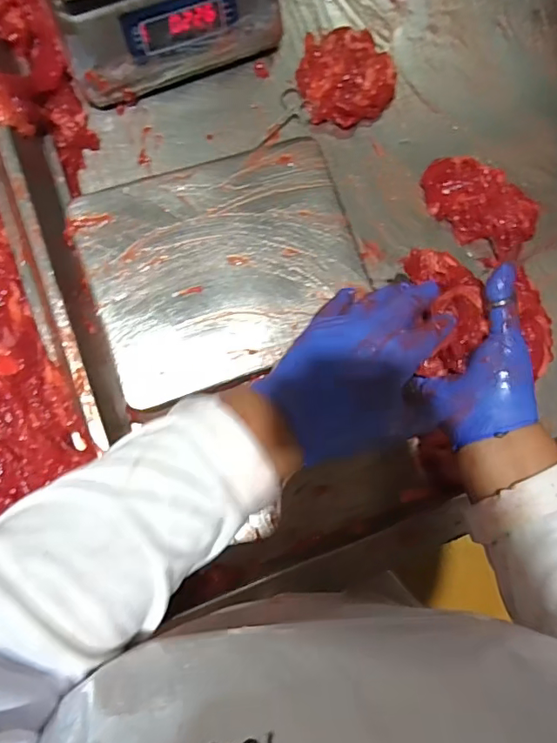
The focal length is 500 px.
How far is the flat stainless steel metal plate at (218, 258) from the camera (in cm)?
41.2
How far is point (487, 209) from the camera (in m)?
0.541
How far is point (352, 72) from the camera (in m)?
0.553
